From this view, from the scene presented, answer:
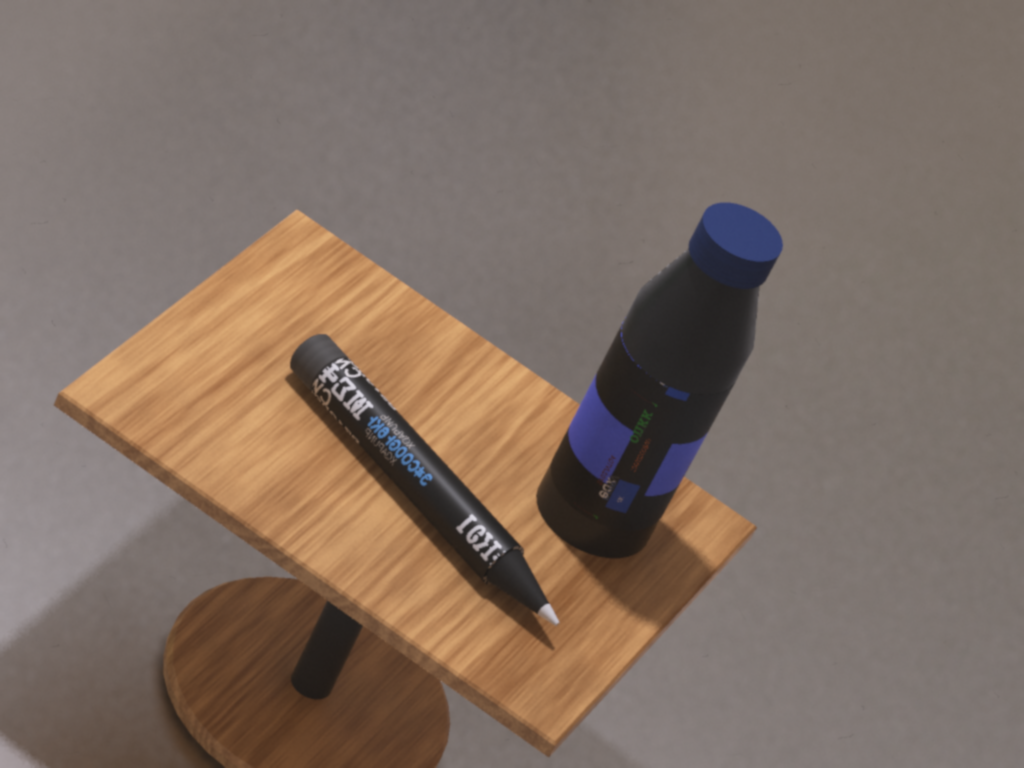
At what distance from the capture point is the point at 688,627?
161.9 cm

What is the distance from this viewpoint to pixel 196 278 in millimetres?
1668

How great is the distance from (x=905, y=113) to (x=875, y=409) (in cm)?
24.2

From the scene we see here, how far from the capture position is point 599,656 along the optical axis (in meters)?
1.386

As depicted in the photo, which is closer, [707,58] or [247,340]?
[247,340]

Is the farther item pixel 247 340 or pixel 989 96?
pixel 989 96

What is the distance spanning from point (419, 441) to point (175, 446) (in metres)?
0.088

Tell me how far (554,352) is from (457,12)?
0.237m

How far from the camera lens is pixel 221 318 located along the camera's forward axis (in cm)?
144.6

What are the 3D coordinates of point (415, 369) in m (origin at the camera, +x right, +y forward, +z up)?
(-0.036, 1.465, 0.005)

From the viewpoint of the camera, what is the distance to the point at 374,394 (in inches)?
55.78

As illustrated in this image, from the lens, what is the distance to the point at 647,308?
1370 mm

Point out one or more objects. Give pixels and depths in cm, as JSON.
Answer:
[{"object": "bottle", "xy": [660, 387], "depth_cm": 137.4}]

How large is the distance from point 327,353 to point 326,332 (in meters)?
0.039

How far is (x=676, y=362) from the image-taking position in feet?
4.482

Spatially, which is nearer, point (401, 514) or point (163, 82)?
point (401, 514)

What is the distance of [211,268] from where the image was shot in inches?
65.99

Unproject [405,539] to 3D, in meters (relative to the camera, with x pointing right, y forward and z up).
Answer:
(-0.038, 1.394, -0.055)
